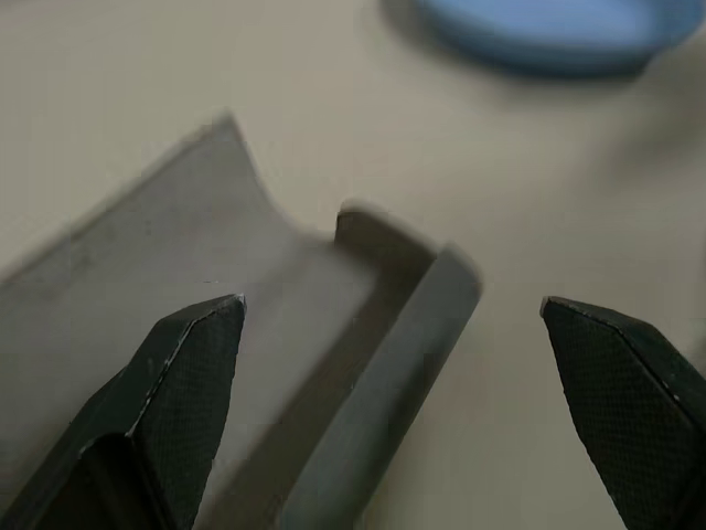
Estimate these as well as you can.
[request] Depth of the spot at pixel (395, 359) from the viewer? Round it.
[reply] approx. 12 cm
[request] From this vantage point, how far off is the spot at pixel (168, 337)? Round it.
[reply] approx. 7 cm
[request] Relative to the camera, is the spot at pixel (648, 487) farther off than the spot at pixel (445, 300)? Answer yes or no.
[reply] no
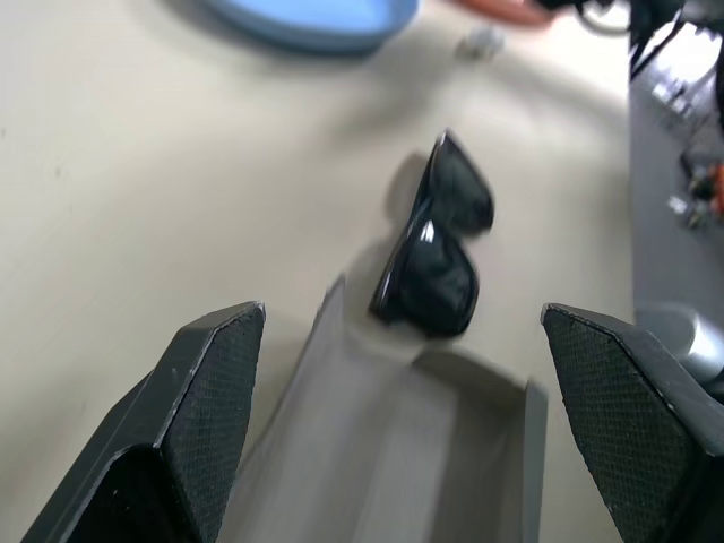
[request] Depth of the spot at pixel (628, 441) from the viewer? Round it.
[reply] approx. 7 cm
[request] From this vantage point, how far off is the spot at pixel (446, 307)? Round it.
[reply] approx. 21 cm
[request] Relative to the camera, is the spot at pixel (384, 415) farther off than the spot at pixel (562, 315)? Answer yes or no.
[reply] yes
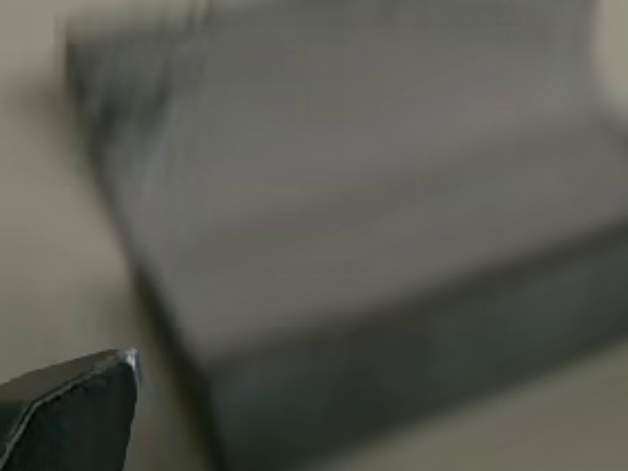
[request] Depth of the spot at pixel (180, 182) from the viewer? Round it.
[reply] approx. 24 cm
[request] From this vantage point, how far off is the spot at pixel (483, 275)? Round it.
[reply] approx. 23 cm
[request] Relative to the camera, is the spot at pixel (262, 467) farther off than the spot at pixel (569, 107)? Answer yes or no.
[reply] no
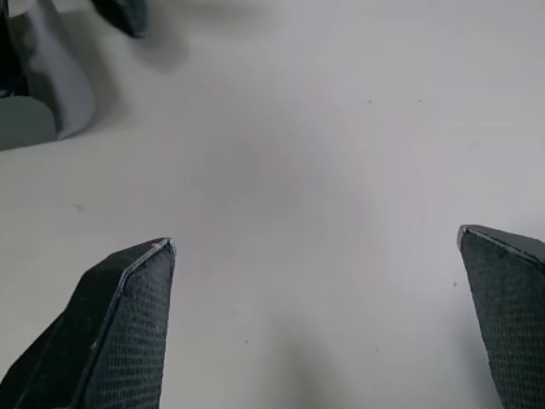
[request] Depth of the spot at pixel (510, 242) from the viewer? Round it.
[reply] approx. 9 cm
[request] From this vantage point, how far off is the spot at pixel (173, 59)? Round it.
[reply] approx. 32 cm
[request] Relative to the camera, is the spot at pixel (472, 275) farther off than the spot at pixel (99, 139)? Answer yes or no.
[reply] no
